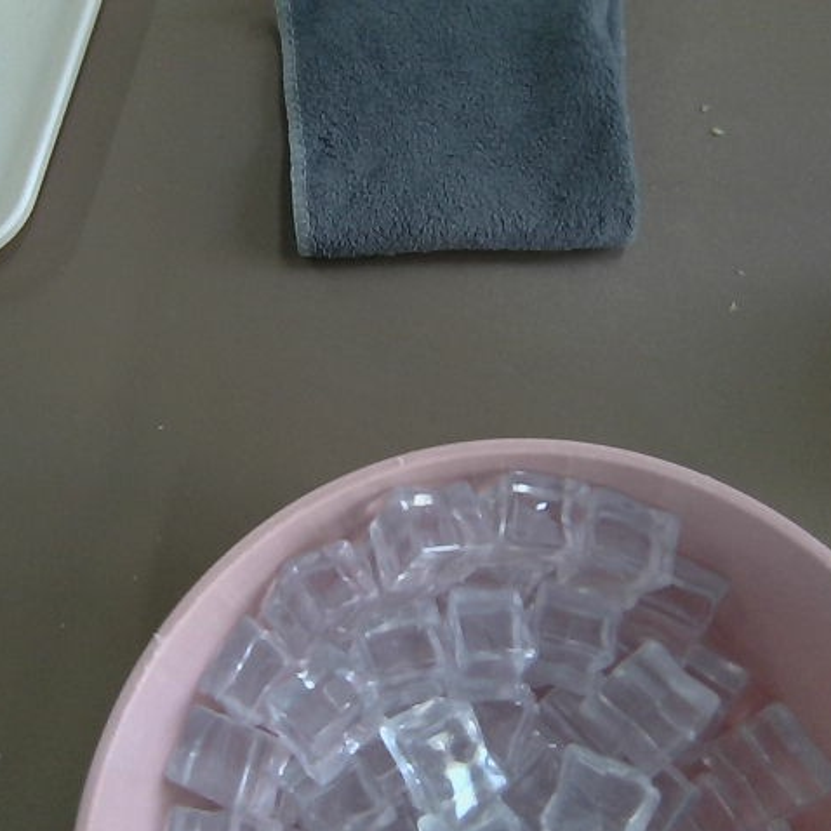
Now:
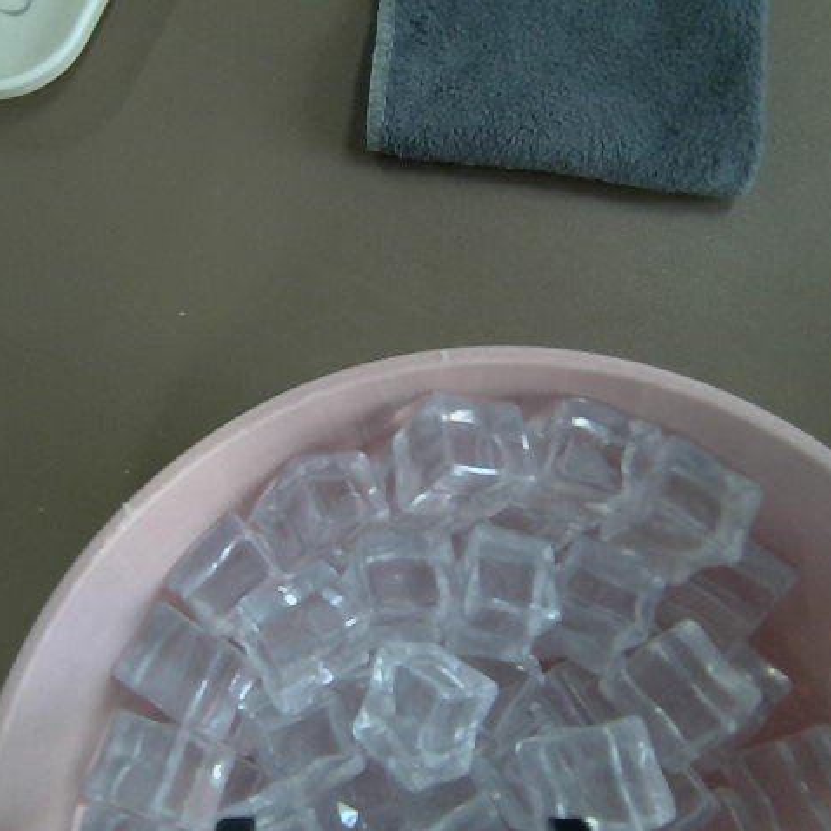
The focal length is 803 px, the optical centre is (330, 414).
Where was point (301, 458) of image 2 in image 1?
[295, 558]
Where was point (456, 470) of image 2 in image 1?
[425, 552]
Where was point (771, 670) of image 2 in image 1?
[727, 664]
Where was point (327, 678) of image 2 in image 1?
[354, 747]
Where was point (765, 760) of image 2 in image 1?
[733, 744]
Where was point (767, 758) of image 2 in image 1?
[734, 742]
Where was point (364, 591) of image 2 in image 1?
[369, 663]
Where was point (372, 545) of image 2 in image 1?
[369, 620]
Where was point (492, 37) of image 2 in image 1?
[391, 141]
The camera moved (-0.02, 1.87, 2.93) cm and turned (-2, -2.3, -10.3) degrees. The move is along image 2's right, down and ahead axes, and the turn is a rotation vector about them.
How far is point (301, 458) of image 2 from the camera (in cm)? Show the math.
Match in image 1: (295, 558)
Lens distortion: small
With the camera's turn undone = (295, 558) rotated by (2, 2.3, 10.3) degrees = (305, 524)
Shift in y = 524 − 458 = 66 px
Pixels from centre = 524 − 414 = 110 px
Depth = (focal length × move down − pixels from centre × move ahead) / shift = (803 × 1.87 − 110 × 2.93) / 66 = (1501.61 − 322.3) / 66 = 1179.31 / 66 = 17.9 cm
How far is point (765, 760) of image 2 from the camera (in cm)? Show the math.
Match in image 1: (733, 744)
Lens distortion: small
With the camera's turn undone = (733, 744) rotated by (2, 2.3, 10.3) degrees = (704, 787)
Shift in x = 704 − 765 = -61 px
Pixels from centre = 704 − 330 = 374 px
Depth = (focal length × move right − pixels from centre × move ahead) / shift = (803 × (-0.02) − 374 × 2.93) / (-61) = (-16.06 − 1095.82) / (-61) = -1111.88 / (-61) = 18.2 cm
